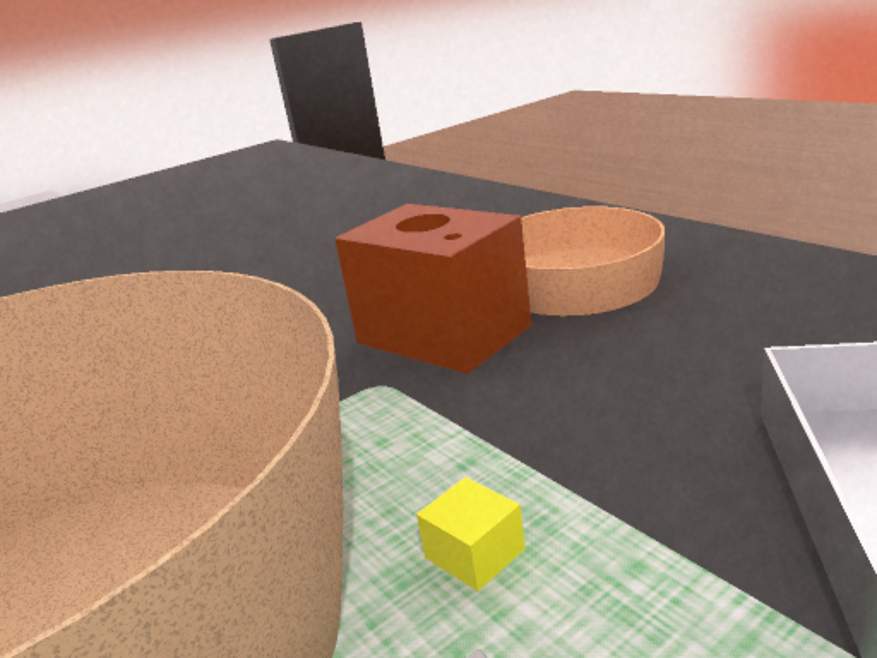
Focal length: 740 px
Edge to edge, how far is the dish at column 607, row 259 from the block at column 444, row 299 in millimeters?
approximately 9mm
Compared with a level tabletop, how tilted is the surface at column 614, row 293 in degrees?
approximately 82 deg
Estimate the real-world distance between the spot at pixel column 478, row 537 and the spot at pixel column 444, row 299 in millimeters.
approximately 135mm
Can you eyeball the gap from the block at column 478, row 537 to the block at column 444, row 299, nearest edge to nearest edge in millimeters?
approximately 101mm
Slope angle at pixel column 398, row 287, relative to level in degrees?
approximately 90 deg
